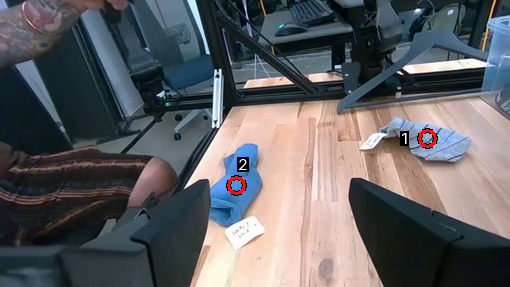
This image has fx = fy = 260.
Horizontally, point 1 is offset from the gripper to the right.
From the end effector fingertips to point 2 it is 30.1cm.
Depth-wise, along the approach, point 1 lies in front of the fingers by 30.2cm.
